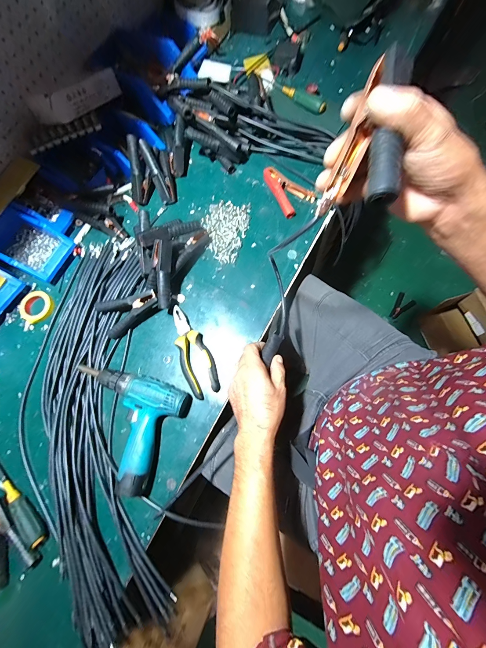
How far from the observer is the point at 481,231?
25.3 centimetres

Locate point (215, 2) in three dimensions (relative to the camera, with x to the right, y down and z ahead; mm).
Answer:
(-76, -883, 712)

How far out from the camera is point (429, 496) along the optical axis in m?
0.20

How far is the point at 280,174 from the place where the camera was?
2.028 ft

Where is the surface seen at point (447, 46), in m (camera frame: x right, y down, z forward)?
(1.133, -1.534, 1.430)

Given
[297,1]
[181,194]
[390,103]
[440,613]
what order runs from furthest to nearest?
[297,1], [181,194], [390,103], [440,613]

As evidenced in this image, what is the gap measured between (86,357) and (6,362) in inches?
8.06

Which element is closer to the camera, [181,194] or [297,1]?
[181,194]

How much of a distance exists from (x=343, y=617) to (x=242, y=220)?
0.64 m

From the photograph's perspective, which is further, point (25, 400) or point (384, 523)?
point (25, 400)

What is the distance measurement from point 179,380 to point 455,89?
2.43 m

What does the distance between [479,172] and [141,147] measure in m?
0.64

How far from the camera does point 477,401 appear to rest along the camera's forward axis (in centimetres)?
22.2

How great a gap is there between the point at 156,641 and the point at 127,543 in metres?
0.35

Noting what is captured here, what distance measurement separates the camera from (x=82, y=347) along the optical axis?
1.818 feet

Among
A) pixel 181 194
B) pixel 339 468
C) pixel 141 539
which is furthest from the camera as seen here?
pixel 181 194

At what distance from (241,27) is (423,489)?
1.20 metres

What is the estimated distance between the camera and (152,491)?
488 mm

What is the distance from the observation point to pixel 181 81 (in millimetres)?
582

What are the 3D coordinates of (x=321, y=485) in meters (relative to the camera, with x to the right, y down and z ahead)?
(0.102, 0.208, 0.334)

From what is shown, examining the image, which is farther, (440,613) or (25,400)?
(25,400)

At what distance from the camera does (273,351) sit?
43.8cm

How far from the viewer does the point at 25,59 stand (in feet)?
1.86
